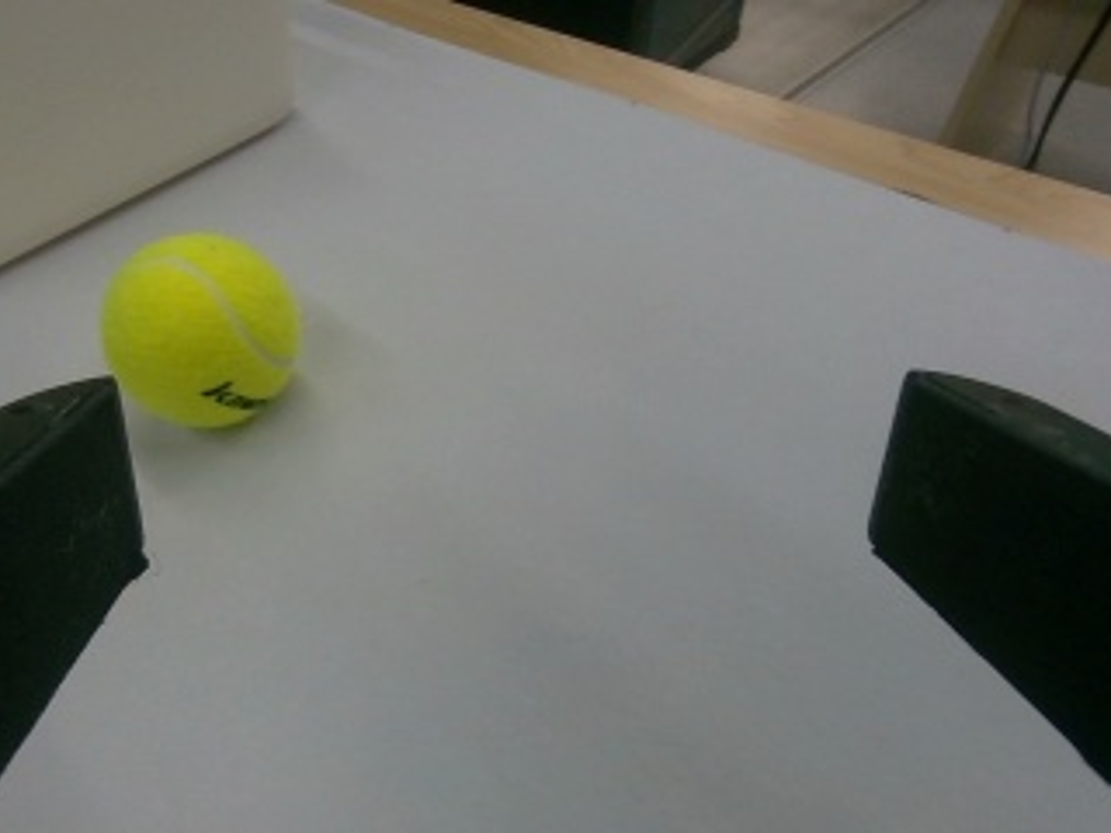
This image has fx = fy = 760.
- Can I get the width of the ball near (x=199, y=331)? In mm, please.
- around 63 mm
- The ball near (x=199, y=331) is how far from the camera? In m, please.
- around 0.235 m
